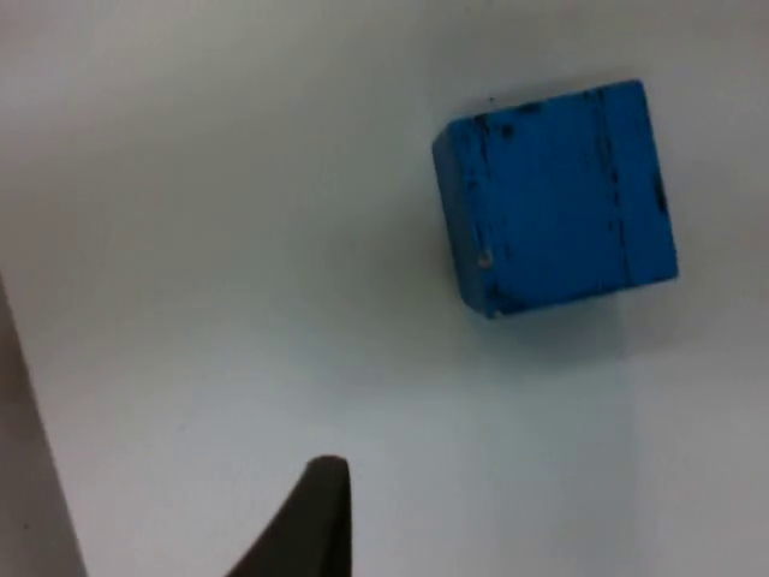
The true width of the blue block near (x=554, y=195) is 6.0 centimeters.
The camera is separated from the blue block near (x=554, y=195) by 18.7 centimeters.
